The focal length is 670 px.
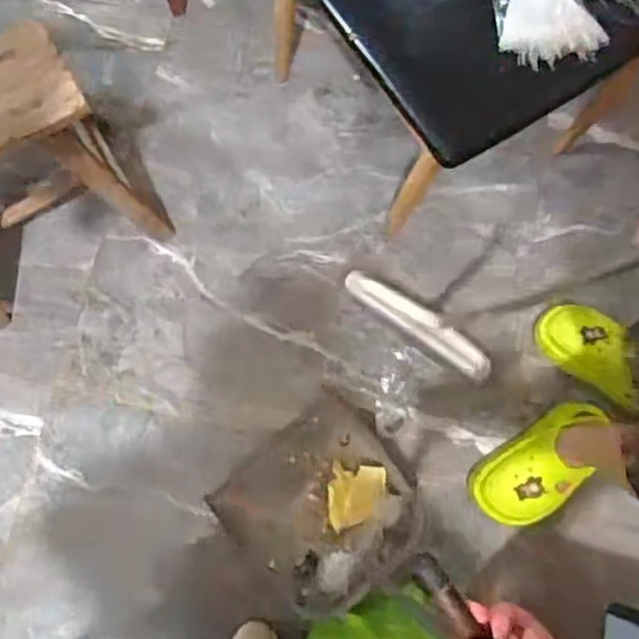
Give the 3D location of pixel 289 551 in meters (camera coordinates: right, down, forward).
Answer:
(-0.055, 0.359, 1.139)

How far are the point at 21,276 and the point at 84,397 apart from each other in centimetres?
26.8

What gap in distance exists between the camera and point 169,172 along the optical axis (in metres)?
1.350

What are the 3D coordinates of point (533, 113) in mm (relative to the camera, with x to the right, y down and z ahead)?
(289, -286, 915)

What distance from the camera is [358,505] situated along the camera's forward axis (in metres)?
1.133

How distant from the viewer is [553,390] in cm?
130.6

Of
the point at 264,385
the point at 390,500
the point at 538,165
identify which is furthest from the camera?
the point at 538,165

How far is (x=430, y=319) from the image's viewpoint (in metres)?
1.159

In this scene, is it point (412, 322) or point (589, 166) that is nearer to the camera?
point (412, 322)

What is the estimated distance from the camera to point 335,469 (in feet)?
3.816

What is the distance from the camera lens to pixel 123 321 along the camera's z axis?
1279 mm

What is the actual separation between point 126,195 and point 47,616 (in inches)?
28.26

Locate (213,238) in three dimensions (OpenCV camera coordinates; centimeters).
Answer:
(-21.2, -16.7, 130.5)

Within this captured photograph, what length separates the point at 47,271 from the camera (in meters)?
1.271

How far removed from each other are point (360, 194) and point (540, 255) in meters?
0.368

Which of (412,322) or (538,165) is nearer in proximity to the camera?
(412,322)

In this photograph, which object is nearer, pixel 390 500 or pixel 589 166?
pixel 390 500

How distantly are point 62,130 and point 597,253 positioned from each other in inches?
40.01

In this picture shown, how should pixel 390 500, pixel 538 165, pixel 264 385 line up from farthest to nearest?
pixel 538 165
pixel 264 385
pixel 390 500

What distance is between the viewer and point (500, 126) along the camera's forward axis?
0.909 metres

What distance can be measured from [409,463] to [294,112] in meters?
0.741

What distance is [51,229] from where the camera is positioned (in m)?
1.275

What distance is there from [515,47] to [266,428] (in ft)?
2.446
